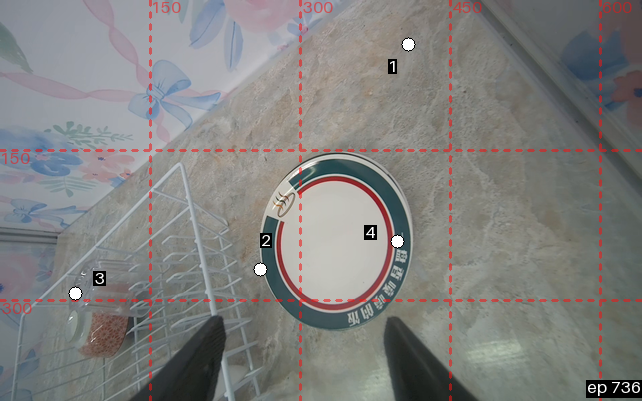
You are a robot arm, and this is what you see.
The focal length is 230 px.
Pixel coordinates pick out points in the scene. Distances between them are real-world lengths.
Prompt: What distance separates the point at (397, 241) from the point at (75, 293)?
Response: 46.0 centimetres

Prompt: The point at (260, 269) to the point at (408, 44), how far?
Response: 34.2 centimetres

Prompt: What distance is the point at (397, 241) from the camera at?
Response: 22.0 centimetres

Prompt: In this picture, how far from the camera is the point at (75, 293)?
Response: 33.8 centimetres

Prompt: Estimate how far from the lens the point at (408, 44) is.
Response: 28.7 centimetres

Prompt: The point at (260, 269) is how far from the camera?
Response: 32.2 centimetres

